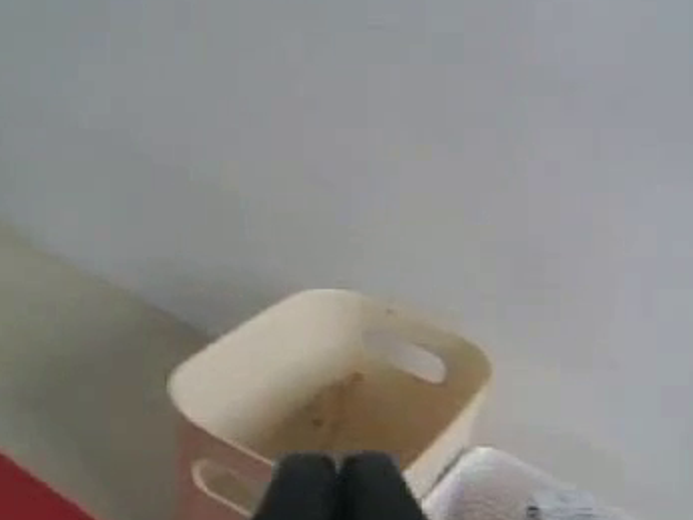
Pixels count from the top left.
From the viewpoint of this shot, is the surface at (99, 57) under 21 inches away?

No

From this vantage point, how far off is the surface at (471, 103) (inches)?

29.6 inches

In terms of distance from the camera, by what margin does the surface at (33, 308) exceed the surface at (368, 79) (inches)?

7.9 inches

Distance of the surface at (563, 404) from the lens (inches)?

31.3 inches

